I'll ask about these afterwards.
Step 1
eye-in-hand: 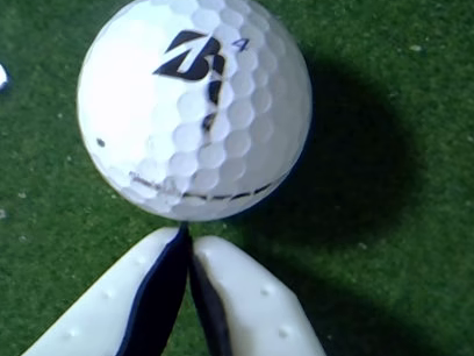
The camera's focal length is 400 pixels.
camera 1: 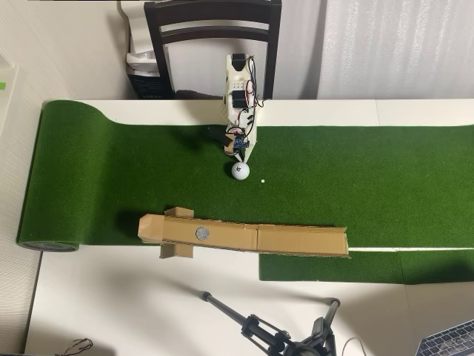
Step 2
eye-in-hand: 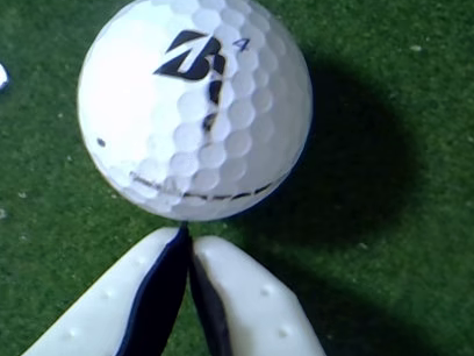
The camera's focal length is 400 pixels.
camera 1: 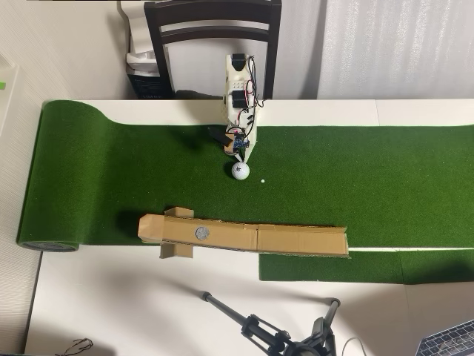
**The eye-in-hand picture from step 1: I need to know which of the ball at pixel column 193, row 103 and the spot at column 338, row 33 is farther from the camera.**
spot at column 338, row 33

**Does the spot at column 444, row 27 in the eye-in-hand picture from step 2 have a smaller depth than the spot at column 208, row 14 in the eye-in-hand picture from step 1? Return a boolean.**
False

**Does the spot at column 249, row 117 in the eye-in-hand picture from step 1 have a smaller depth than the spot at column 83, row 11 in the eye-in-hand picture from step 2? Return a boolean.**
True

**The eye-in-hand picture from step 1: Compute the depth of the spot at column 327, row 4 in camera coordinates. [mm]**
130

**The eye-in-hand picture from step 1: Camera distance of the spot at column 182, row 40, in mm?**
90

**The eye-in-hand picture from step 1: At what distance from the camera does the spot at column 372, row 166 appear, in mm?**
130

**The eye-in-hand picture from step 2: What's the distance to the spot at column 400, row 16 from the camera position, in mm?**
133

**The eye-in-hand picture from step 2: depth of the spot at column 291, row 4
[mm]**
133

